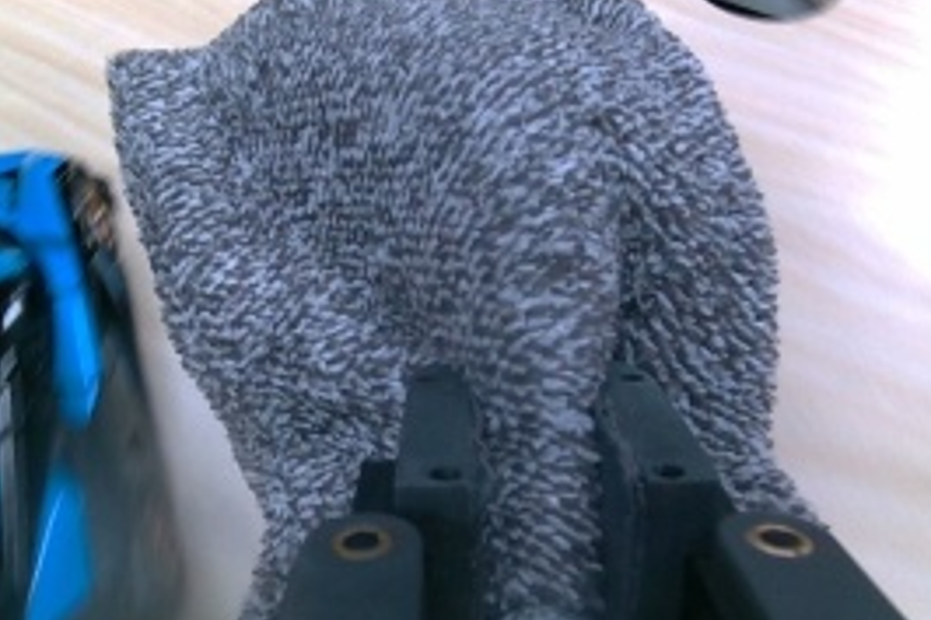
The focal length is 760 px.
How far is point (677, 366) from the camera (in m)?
0.10
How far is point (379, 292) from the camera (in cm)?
10.6
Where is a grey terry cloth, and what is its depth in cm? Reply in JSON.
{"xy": [439, 180], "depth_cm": 10.0}
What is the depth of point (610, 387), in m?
0.09
